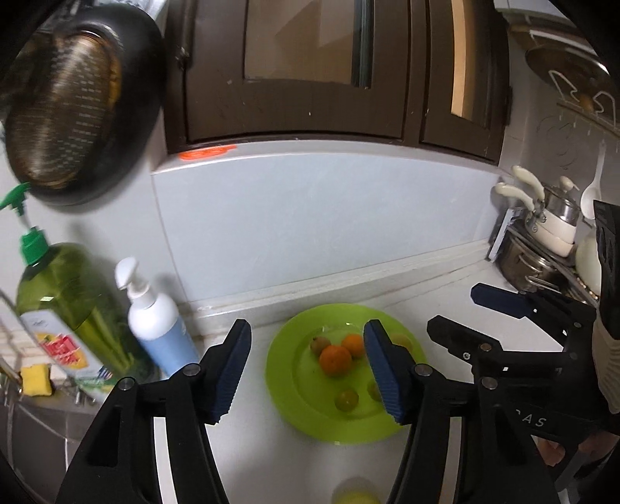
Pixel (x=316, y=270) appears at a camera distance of 35.7cm.
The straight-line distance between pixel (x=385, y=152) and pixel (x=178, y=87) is 29.0cm.
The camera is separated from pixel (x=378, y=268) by 40.1cm.
